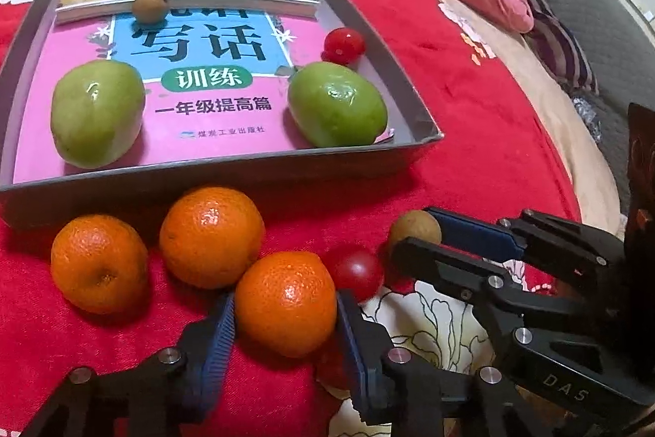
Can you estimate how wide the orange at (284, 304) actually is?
3.7 cm

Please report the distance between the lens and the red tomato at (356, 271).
12.7 cm

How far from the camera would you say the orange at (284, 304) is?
10.2 cm

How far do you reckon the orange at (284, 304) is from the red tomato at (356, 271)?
4.0 cm

